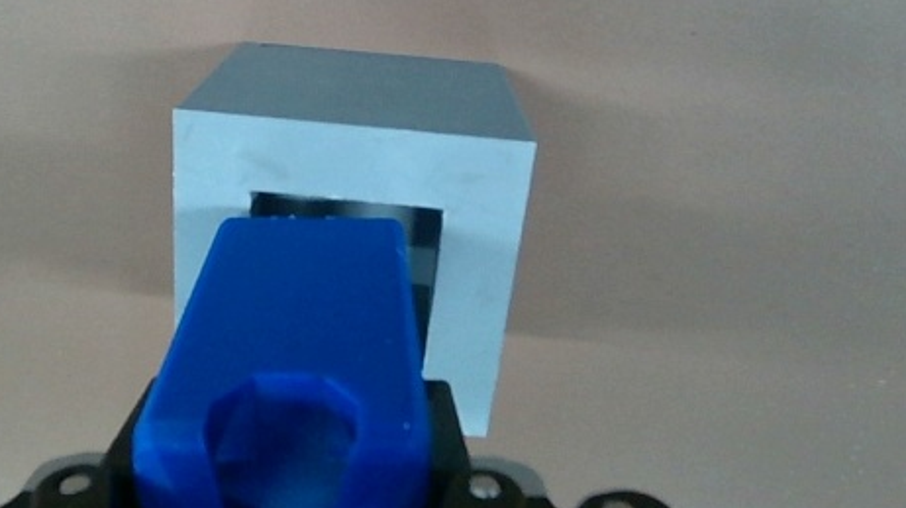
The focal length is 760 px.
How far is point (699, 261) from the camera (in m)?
0.280
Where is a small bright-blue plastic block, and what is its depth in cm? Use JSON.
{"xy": [281, 444], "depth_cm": 12.8}
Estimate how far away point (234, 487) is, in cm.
12.2
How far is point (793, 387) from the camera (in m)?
0.296
